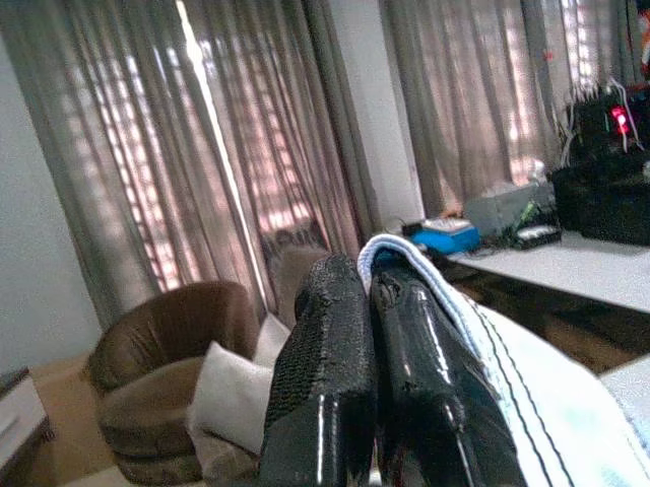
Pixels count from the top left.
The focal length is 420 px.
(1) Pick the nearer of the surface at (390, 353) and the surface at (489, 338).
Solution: The surface at (390, 353)
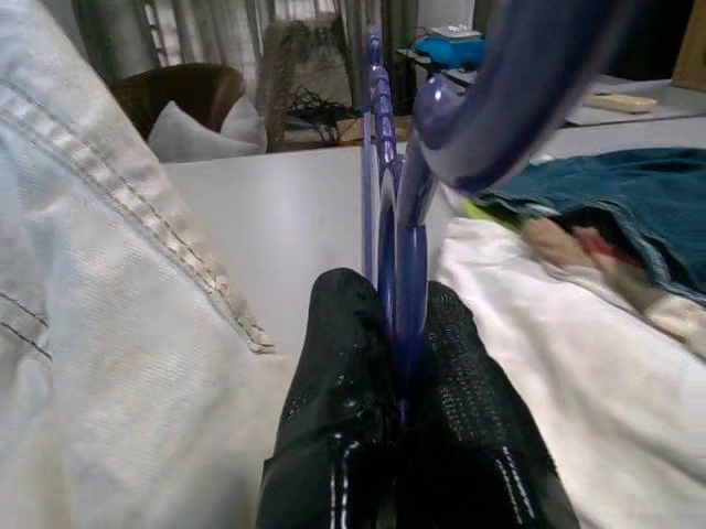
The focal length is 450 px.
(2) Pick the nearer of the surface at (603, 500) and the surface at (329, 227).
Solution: The surface at (603, 500)
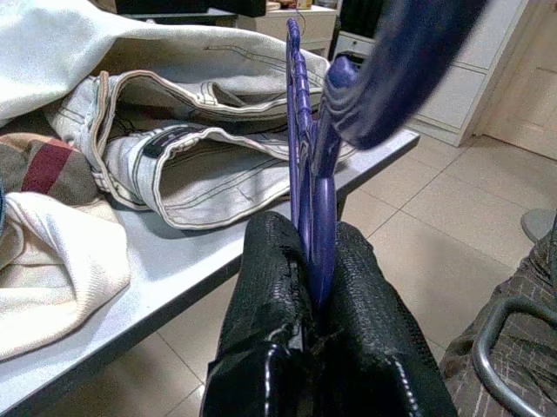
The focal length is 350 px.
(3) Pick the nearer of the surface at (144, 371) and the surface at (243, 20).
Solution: The surface at (144, 371)
